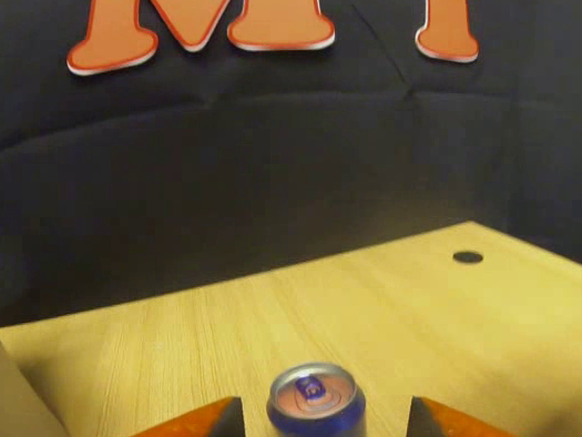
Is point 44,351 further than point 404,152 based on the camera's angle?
No

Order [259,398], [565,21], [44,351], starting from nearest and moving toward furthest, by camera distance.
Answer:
1. [259,398]
2. [44,351]
3. [565,21]

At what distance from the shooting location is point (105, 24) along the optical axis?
37.6cm

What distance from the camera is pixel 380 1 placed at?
1.555 ft

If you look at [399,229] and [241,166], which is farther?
[399,229]

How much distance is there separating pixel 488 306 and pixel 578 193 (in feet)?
1.510

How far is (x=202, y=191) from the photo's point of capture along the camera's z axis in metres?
0.525

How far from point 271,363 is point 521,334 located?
0.313m

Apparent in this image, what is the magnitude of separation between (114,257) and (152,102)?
275mm

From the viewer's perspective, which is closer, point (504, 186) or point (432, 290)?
point (432, 290)

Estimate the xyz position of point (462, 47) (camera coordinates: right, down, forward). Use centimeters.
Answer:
(31.6, -38.4, 55.0)

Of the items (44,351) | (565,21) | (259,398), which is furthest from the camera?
(565,21)

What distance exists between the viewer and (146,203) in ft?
1.655

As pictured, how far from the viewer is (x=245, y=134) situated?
50.8 cm

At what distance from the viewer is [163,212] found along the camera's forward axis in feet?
1.696

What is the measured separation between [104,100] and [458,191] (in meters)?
0.677

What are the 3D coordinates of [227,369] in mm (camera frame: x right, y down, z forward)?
(-78, 200, 378)

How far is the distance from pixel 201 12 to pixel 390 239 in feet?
1.844

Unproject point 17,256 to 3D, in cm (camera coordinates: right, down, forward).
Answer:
(-45.0, 5.6, 45.0)

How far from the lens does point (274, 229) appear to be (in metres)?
0.587

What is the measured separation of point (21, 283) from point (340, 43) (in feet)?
2.224

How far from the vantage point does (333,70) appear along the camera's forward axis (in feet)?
1.656

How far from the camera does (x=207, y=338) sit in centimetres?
44.5
